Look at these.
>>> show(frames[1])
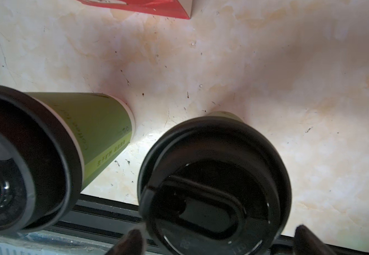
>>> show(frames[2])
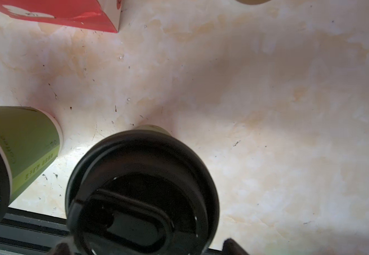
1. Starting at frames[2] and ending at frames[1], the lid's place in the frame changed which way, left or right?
Right
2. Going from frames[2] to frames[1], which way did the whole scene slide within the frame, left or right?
Right
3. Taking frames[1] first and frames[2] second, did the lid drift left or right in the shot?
Left
